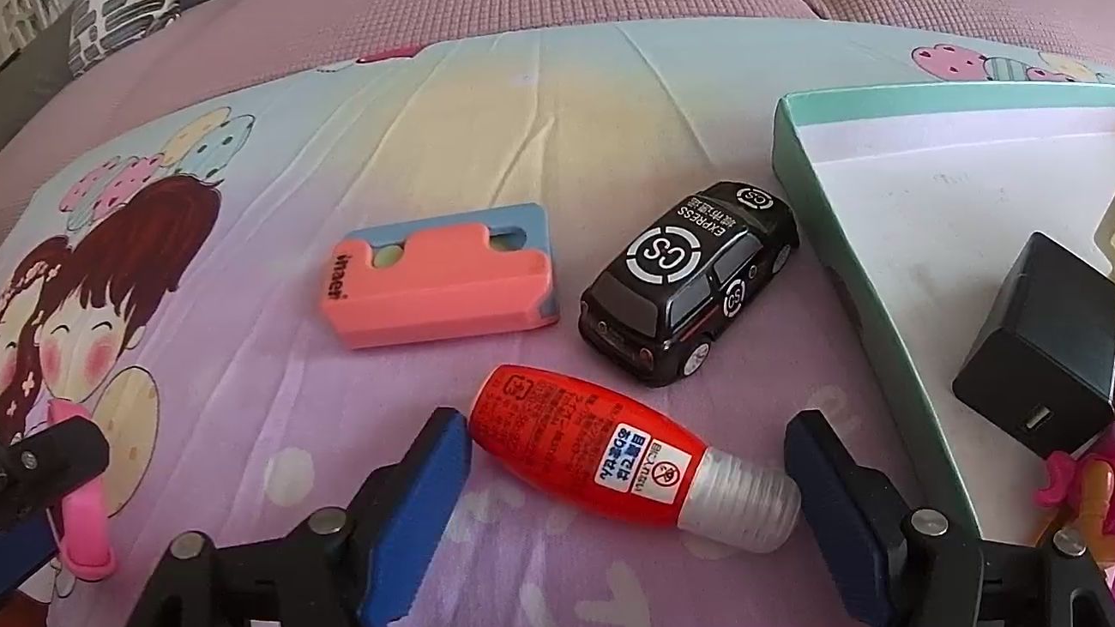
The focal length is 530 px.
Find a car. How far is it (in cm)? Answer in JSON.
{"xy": [689, 278], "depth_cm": 12.4}
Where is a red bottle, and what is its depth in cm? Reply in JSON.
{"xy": [612, 441], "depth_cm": 10.6}
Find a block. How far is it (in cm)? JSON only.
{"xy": [430, 287], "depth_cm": 13.6}
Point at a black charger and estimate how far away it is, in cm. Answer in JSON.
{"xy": [1042, 346], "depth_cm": 9.4}
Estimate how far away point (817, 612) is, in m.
0.094
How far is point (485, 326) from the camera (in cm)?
14.1
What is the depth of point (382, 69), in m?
0.262
